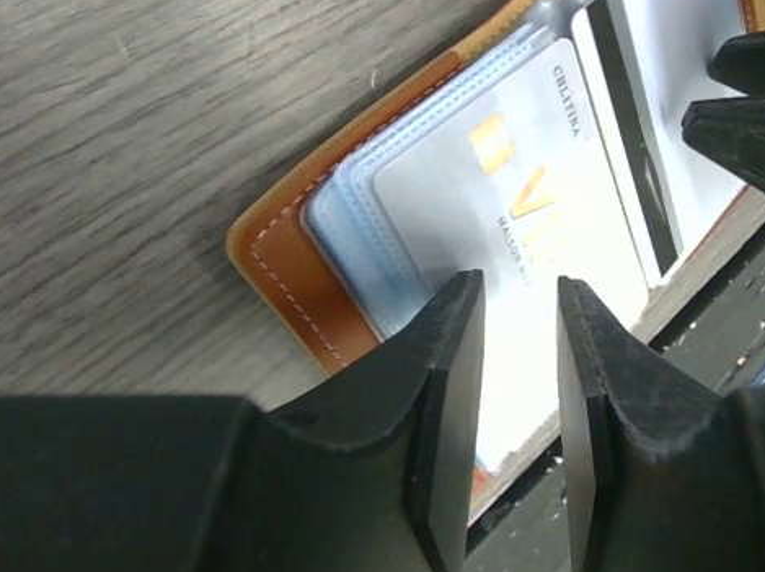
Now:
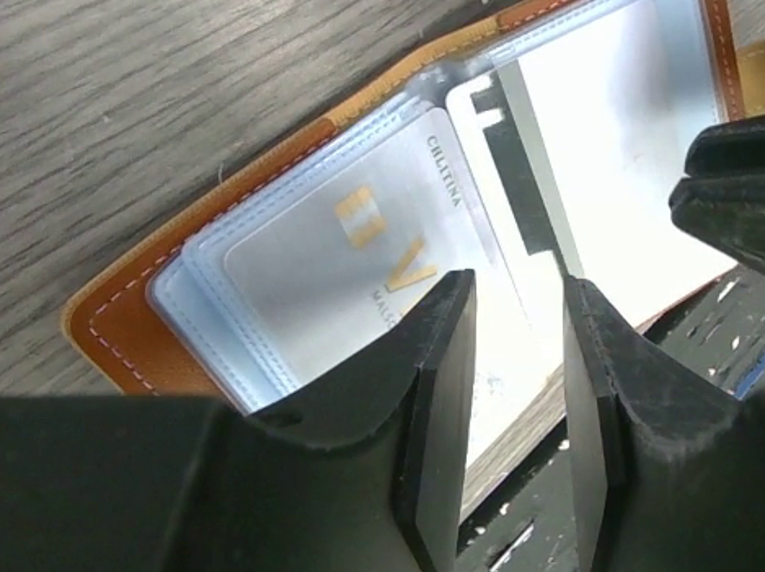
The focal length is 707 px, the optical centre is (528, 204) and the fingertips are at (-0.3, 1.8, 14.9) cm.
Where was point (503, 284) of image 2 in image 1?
[612, 209]
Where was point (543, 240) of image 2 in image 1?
[645, 168]
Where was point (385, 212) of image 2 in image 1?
[514, 140]
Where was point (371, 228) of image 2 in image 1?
[501, 155]
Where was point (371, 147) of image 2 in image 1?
[504, 75]
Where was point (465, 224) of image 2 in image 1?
[583, 153]
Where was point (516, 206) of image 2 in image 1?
[625, 137]
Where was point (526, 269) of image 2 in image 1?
[632, 196]
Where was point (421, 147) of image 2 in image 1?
[548, 77]
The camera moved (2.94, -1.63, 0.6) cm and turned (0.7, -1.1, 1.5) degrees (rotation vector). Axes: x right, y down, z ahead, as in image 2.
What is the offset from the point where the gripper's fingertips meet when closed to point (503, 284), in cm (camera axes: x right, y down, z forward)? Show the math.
In image 1: (612, 209)
Lens distortion: small
Without the rotation = (612, 209) rotated by (-0.7, 1.1, -1.5) degrees = (626, 215)
Shift in x = 626 - 503 = 123 px
Pixels from centre = 626 - 528 = 98 px
Depth = (focal length * move right - pixels from centre * move ahead) / shift = (707 * 2.94 - 98 * 0.6) / 123 = (2078.58 - 58.8) / 123 = 2019.78 / 123 = 16.4 cm
Right of the camera = (x - centre x) * depth / focal length = (503 - 528) * 16.4 / 707 = -0.6 cm
Down from the camera = (y - centre y) * depth / focal length = (284 - 204) * 16.4 / 707 = 1.9 cm
From the fingertips = (right, down, depth) - fingertips = (-0.6, 1.9, 16.4) - (-0.3, 1.8, 14.9) = (-0.3, 0.1, 1.5) cm
Is that point where the fingertips would close? maybe
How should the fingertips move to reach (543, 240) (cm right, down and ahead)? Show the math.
In image 1: (645, 168)
Lens distortion: small
Without the rotation = (645, 168) rotated by (-0.7, 1.1, -1.5) degrees = (658, 173)
Shift in x = 658 - 543 = 115 px
Pixels from centre = 658 - 528 = 130 px
Depth = (focal length * move right - pixels from centre * move ahead) / shift = (707 * 2.94 - 130 * 0.6) / 115 = (2078.58 - 78) / 115 = 2000.58 / 115 = 17.4 cm
Right of the camera = (x - centre x) * depth / focal length = (543 - 528) * 17.4 / 707 = 0.4 cm
Down from the camera = (y - centre y) * depth / focal length = (240 - 204) * 17.4 / 707 = 0.9 cm
From the fingertips = (right, down, depth) - fingertips = (0.4, 0.9, 17.4) - (-0.3, 1.8, 14.9) = (0.7, -0.9, 2.5) cm
Is that point where the fingertips would close? no
